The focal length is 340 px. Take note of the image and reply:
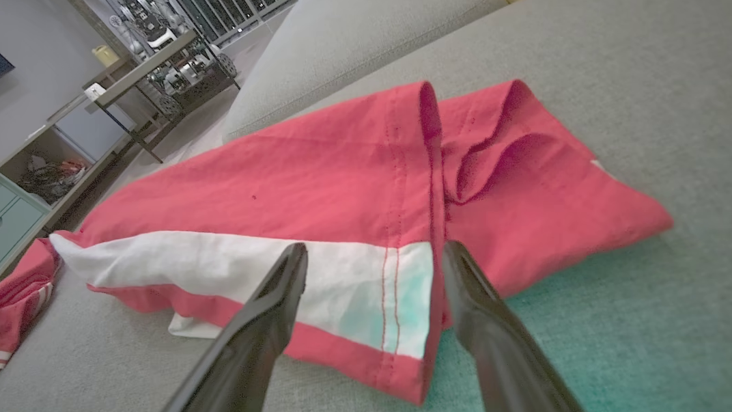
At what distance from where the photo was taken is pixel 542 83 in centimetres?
20.0

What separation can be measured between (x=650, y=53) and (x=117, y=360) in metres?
0.370

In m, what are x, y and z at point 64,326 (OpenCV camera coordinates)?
(-0.266, 0.106, 0.292)

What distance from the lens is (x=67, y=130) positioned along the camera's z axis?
193.7cm

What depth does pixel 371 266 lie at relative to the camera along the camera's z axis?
0.454ft

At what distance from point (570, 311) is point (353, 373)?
80 mm

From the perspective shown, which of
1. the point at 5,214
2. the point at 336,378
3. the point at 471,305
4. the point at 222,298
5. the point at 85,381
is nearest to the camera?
the point at 471,305

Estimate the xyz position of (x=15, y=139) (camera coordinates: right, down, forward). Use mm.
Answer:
(-2099, -398, 1925)

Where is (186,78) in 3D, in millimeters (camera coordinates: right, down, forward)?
(-1310, -933, 2410)

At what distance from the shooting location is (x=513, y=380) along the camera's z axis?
0.211 feet

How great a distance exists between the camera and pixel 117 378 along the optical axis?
0.208 m

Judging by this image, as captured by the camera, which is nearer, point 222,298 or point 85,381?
point 222,298

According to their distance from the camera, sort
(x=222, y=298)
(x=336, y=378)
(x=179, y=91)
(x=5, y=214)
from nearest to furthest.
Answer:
(x=336, y=378)
(x=222, y=298)
(x=5, y=214)
(x=179, y=91)

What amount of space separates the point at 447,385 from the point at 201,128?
86.54 inches

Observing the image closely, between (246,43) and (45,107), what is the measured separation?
5.462ft

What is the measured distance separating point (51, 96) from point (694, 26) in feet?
10.188

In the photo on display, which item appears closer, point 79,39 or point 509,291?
point 509,291

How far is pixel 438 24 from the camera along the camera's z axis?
18.84 inches

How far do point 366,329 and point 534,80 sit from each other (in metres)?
0.181

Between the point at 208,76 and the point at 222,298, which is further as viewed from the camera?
the point at 208,76

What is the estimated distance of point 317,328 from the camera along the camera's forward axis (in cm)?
13.9

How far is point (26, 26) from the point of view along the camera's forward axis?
6.947ft

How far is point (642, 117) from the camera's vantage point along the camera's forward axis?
152 millimetres
